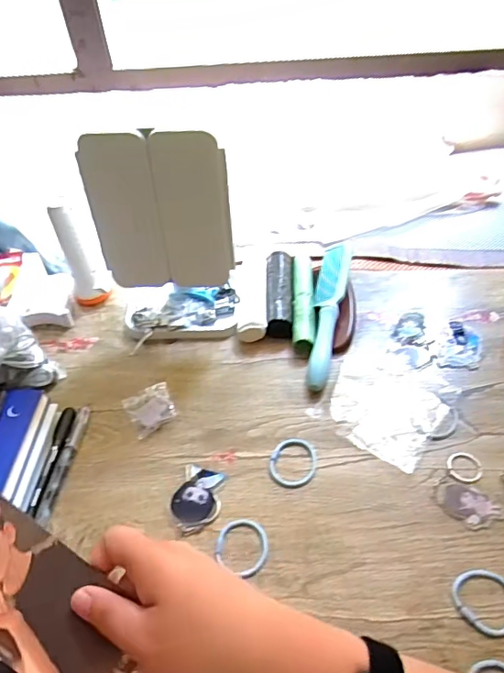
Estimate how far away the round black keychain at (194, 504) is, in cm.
47.0
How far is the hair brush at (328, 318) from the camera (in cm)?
59.9
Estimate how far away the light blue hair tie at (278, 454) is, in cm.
48.9
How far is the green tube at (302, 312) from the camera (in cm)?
62.6
